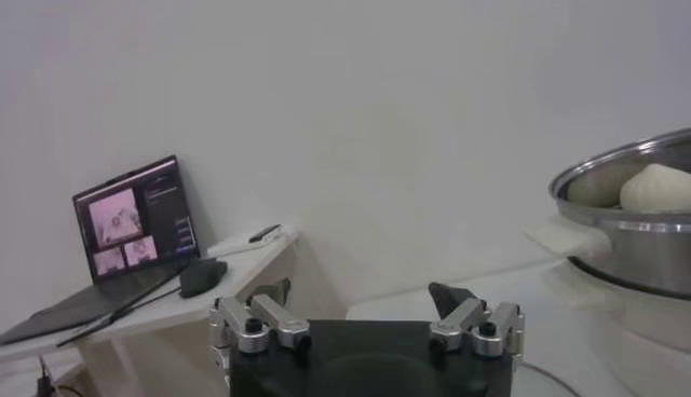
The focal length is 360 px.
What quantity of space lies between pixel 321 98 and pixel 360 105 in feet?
0.28

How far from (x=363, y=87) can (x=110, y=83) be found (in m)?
0.64

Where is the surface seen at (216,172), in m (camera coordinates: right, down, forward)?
(-0.311, -0.066, 0.844)

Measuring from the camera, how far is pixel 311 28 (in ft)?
2.37

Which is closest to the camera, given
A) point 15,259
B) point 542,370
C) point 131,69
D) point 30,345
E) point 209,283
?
point 542,370

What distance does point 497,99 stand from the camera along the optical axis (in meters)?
0.66

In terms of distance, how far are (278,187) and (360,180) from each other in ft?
0.63

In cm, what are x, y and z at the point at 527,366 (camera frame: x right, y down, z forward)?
(23.4, 21.6, 45.7)

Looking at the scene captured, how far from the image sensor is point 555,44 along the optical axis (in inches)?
24.27

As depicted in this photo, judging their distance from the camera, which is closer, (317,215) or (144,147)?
(317,215)

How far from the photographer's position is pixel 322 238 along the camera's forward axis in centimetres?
81.0

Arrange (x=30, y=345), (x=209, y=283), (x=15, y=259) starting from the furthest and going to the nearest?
1. (x=15, y=259)
2. (x=30, y=345)
3. (x=209, y=283)

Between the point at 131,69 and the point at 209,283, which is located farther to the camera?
the point at 131,69

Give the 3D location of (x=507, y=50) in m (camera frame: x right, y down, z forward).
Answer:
(0.291, -0.271, 0.639)

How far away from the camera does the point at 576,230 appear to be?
34.5 cm

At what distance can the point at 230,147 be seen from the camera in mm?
823

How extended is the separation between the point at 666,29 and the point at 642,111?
127mm

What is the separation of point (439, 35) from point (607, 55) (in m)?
0.28

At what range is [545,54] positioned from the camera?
2.047 feet

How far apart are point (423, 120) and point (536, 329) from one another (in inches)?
16.29

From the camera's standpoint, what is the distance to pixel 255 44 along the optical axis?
0.76 m

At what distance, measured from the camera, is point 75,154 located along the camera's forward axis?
3.092 ft

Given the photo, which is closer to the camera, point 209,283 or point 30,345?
point 209,283
